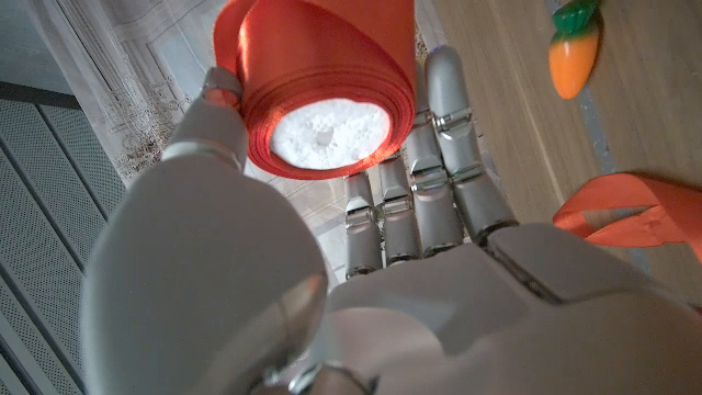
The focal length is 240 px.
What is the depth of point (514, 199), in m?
0.538
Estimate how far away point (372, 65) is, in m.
0.083
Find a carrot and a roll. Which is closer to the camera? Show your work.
Carrot: at (576, 55), depth ≈ 24.6 cm
Roll: at (324, 92), depth ≈ 8.3 cm
Depths: 8.3 < 24.6
Closer: roll
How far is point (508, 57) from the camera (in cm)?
37.5
